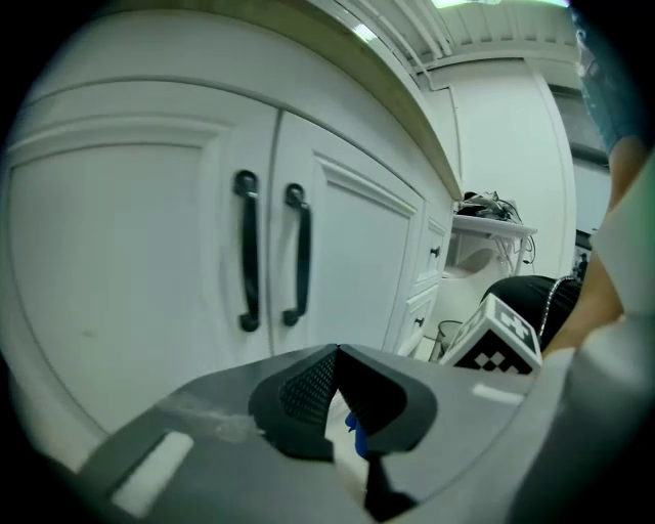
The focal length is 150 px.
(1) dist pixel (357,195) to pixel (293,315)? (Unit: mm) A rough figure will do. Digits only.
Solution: 138
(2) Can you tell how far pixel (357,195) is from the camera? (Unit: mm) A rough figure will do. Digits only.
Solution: 159
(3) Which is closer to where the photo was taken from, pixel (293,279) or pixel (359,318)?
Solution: pixel (293,279)
